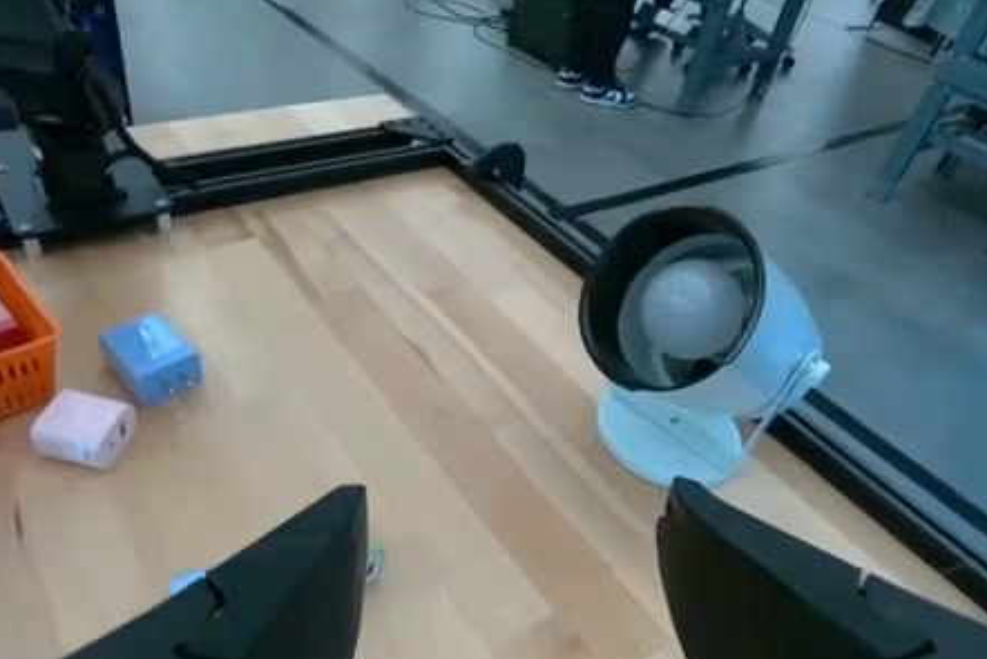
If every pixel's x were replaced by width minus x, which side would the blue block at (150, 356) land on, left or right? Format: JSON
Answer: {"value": "right"}
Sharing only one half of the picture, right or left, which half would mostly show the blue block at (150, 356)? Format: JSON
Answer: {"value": "left"}
